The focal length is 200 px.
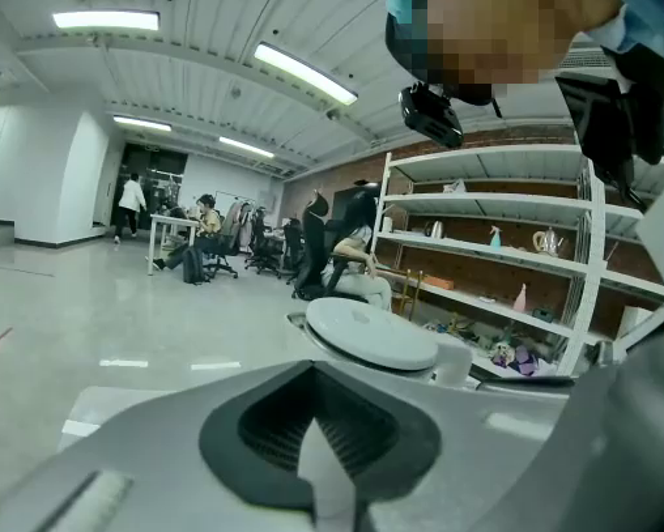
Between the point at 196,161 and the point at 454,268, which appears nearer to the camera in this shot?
the point at 454,268

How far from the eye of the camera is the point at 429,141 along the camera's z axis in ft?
7.677

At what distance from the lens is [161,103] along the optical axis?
213.6cm

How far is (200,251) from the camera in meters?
2.125

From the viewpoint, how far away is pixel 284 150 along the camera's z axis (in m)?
4.116

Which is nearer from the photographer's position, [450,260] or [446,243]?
[446,243]

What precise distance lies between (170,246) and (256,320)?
2308 mm

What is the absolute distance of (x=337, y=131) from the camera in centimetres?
317.4

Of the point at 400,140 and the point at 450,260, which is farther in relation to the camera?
the point at 400,140

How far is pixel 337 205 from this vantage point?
10.261 feet

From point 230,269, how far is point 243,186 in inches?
113.97

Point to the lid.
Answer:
[366,332]

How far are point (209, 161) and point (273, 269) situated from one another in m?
3.286

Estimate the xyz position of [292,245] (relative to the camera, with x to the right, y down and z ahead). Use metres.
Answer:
(-0.652, -0.345, 3.170)

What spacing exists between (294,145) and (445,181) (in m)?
3.324

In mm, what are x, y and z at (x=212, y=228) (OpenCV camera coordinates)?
(-1615, -518, 2353)

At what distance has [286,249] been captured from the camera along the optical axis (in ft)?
11.993

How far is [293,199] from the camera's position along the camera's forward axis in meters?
5.158
